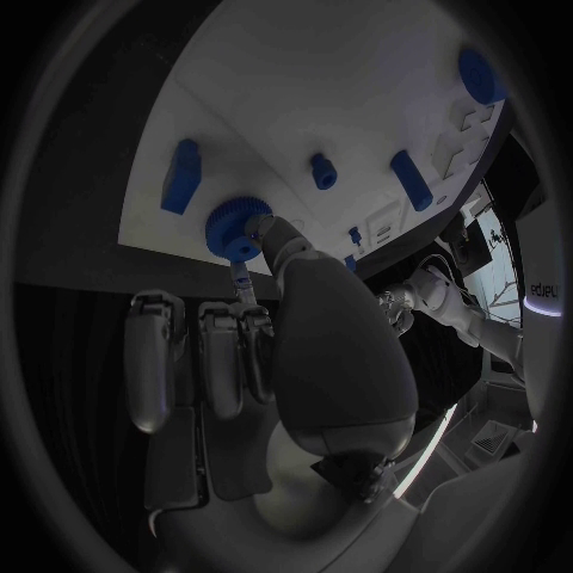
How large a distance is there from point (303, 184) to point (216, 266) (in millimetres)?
132

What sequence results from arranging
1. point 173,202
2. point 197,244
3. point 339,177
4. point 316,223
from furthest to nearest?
point 316,223 > point 197,244 > point 339,177 > point 173,202

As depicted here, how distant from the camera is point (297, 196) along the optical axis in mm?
109

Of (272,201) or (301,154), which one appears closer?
(301,154)

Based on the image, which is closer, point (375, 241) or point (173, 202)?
point (173, 202)

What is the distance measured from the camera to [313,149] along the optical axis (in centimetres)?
7.8

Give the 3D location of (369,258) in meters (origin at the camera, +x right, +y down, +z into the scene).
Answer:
(0.234, -0.059, 0.397)

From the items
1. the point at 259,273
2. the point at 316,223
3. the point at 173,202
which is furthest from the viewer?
the point at 259,273

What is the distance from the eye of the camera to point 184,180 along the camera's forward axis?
0.180 feet

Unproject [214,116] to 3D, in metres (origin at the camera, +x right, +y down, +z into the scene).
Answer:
(-0.034, -0.066, 0.058)

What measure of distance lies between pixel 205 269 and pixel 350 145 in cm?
17.6

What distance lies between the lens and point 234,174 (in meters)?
0.092

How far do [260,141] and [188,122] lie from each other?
3.8 cm

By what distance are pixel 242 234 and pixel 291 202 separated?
1.98 inches

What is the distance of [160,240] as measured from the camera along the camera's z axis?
11.0 centimetres

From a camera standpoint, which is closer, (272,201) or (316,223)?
(272,201)

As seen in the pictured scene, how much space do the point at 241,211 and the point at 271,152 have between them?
0.046 metres

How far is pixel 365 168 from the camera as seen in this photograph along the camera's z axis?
98 mm

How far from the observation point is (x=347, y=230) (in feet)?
0.707

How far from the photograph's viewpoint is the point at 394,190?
15.4 cm

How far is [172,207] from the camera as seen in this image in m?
0.063

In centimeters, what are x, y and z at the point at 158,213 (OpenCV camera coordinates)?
(-8.9, -4.1, 8.8)

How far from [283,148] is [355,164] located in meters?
0.055
